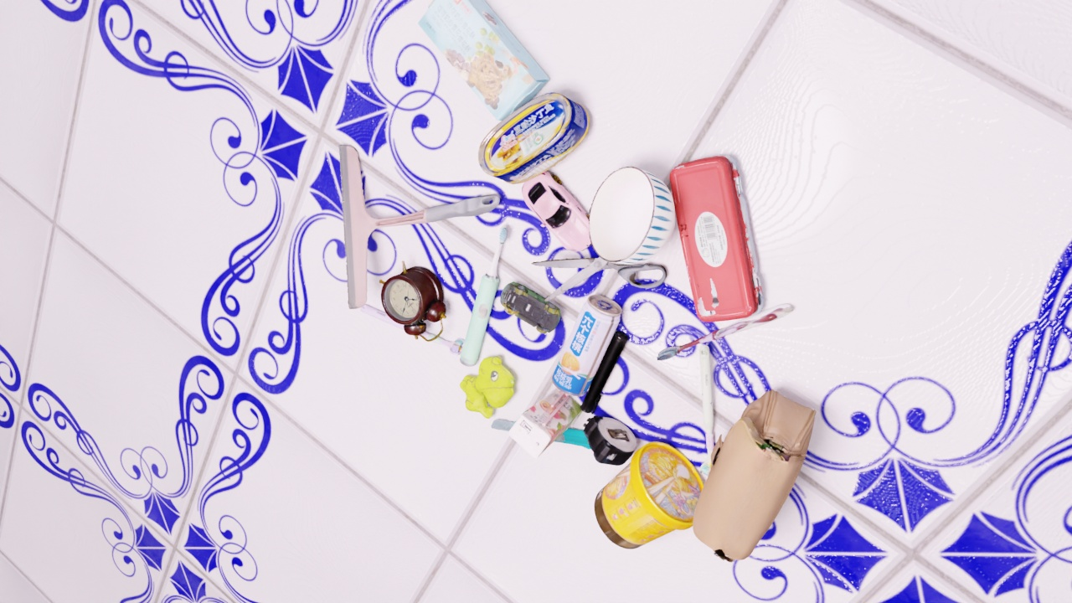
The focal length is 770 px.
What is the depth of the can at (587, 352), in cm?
103.9
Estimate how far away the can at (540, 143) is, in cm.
98.1
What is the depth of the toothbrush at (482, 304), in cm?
110.4
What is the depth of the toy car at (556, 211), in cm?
101.3
